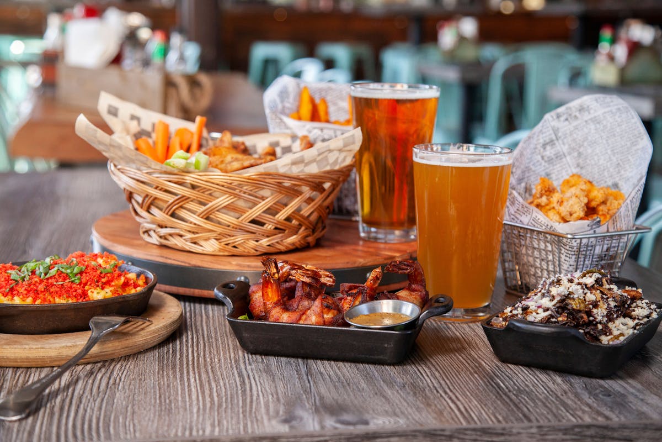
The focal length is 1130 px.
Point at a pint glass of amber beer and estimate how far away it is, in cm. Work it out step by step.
Location: (460, 222)
Opposite edges: (459, 143), (462, 320)
Apparent size = sqrt((462 - 459)**2 + (320 - 143)**2) = 177 px
Actual size ~ 15.1 cm
Depth = focal length * actual size / apparent size = 1130 * 15.1 / 177 = 96.4 cm
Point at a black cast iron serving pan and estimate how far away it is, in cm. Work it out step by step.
Location: (321, 335)
Opposite edges: (229, 325), (414, 341)
Apparent size = sqrt((414 - 229)**2 + (341 - 325)**2) = 186 px
Actual size ~ 14.7 cm
Depth = focal length * actual size / apparent size = 1130 * 14.7 / 186 = 89.3 cm
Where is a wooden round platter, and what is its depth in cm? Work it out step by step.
Location: (232, 268)
Opposite edges: (95, 250), (415, 255)
Apparent size = sqrt((415 - 95)**2 + (255 - 250)**2) = 320 px
Actual size ~ 29.6 cm
Depth = focal length * actual size / apparent size = 1130 * 29.6 / 320 = 104.5 cm
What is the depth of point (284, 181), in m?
1.015
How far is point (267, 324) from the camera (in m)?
0.896
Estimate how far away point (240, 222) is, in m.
1.020
